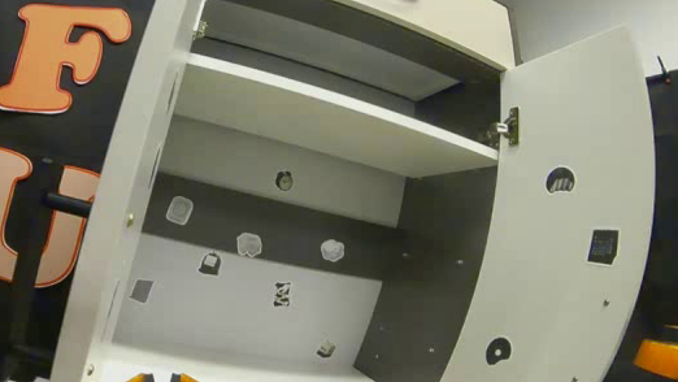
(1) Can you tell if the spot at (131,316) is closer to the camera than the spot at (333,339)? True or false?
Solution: true
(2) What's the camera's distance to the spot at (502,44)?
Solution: 54.7 cm
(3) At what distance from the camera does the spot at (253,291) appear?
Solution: 65.5 cm
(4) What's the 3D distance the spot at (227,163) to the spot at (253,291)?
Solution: 24.2 cm
